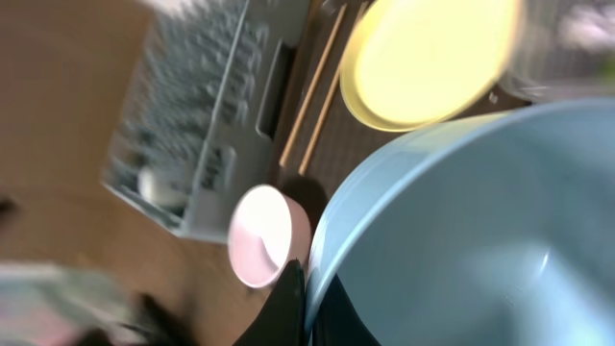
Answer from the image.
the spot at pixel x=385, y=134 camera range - 13 inches
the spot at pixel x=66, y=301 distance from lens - 35 inches
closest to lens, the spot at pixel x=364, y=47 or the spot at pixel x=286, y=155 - the spot at pixel x=364, y=47
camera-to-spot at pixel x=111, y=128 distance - 36 inches
